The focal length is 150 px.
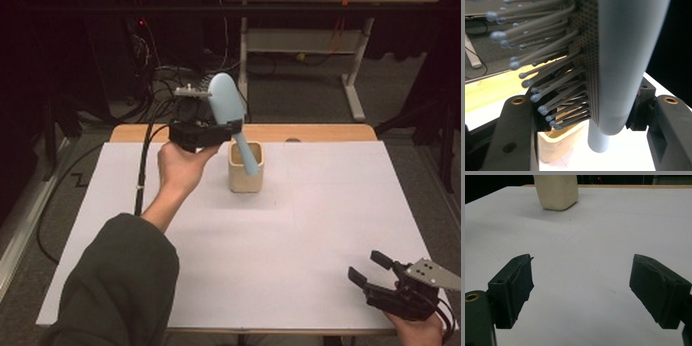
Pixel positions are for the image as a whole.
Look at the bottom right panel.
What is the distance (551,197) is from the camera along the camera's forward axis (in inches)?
13.40

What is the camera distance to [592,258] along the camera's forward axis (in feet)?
0.72

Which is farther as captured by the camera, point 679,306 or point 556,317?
point 556,317

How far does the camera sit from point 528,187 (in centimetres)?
59.2

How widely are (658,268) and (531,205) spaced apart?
0.41 m

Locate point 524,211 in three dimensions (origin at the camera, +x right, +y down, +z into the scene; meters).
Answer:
(-0.144, -0.131, 0.400)

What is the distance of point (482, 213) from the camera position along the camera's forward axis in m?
0.43

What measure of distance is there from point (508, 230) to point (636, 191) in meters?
0.33

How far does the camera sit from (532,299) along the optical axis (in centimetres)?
17.5

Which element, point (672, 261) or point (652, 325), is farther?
point (672, 261)

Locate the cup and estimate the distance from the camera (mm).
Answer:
(558,193), 331 mm

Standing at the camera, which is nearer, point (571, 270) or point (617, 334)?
point (617, 334)

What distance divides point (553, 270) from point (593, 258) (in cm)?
5.9

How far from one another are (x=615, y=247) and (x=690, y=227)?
12.5 centimetres

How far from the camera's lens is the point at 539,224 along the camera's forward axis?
1.066 ft

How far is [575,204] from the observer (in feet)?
1.27

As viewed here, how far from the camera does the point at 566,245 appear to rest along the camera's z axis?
0.25 metres

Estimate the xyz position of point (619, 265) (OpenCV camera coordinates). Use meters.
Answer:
(0.052, 0.006, 0.203)
